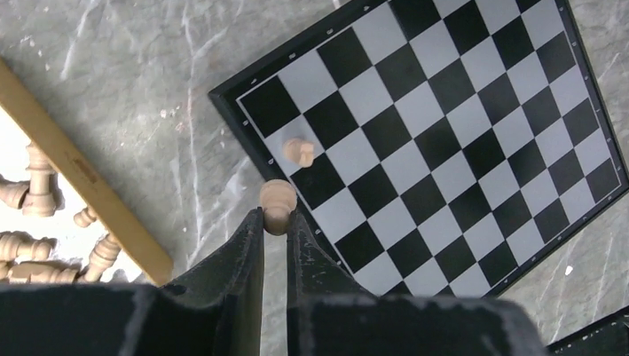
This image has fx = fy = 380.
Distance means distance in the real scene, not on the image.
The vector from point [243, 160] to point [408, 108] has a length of 12.8 cm.
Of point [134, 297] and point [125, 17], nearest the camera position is point [134, 297].
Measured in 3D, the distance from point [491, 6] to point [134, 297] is 33.2 cm.
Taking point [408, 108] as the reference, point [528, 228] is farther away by 5.4 cm.
